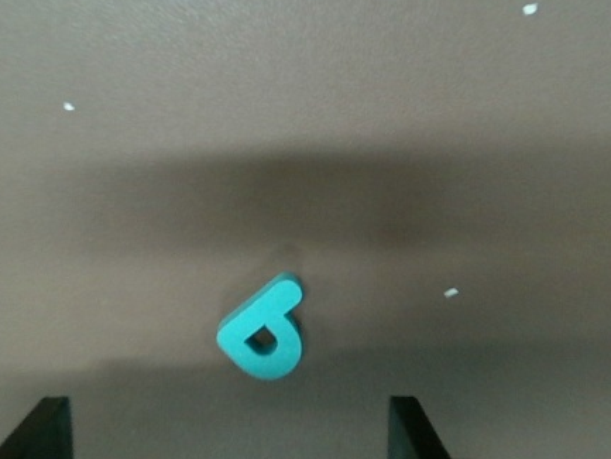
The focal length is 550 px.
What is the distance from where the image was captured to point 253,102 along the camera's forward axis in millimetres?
158

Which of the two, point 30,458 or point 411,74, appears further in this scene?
point 411,74

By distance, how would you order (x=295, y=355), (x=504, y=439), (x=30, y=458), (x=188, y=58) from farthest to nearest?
(x=504, y=439) → (x=295, y=355) → (x=188, y=58) → (x=30, y=458)

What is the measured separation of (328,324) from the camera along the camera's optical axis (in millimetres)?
178

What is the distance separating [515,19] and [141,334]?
148 mm

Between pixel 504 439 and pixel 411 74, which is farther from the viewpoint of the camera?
pixel 504 439

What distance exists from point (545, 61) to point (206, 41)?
0.098m

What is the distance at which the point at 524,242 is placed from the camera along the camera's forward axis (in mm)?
175

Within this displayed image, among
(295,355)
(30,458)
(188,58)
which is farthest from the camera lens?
(295,355)

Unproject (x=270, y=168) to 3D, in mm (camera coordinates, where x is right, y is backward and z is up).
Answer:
(-11, -163, 18)

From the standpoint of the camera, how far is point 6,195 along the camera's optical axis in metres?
0.160

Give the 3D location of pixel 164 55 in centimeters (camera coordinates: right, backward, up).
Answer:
(-4.1, -15.2, 5.0)

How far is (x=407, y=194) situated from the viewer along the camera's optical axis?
16.9cm

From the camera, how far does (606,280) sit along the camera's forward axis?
181 millimetres

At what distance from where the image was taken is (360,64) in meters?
0.157

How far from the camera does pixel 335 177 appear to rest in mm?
165

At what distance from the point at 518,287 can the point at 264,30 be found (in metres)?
0.112

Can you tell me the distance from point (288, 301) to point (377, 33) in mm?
83

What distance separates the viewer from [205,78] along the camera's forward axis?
15.5cm

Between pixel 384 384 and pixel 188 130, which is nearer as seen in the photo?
pixel 188 130

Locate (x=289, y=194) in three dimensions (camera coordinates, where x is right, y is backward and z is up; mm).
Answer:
(-5, -166, 11)

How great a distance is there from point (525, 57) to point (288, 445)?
0.144 meters

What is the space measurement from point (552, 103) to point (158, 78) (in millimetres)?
116
